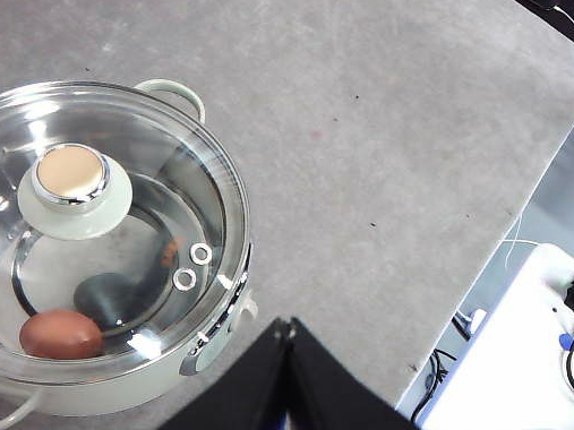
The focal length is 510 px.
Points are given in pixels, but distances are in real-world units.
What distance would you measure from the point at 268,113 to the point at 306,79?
0.08 m

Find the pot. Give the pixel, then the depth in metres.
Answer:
[212, 338], 0.371 metres

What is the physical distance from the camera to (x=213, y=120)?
1.973 feet

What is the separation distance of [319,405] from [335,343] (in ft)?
1.42

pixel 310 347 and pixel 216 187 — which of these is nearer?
pixel 310 347

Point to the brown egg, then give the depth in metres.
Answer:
(60, 334), 0.372 metres

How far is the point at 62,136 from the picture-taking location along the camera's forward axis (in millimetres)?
422

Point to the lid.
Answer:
(75,225)

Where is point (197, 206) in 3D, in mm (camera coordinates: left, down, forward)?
(79, -7, 455)

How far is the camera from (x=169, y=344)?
1.102 feet

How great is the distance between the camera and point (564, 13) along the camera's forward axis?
1.38 meters

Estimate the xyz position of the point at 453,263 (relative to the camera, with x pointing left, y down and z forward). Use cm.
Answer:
(-18.7, 5.4, 57.6)

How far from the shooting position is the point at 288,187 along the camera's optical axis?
582 millimetres

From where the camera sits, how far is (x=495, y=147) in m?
0.68

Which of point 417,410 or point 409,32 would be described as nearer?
point 417,410

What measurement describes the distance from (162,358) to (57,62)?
1.349ft

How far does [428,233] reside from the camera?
0.59 m

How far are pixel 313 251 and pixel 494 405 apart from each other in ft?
0.84

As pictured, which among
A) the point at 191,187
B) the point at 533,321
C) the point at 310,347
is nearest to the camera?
the point at 310,347

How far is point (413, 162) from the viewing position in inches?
25.06
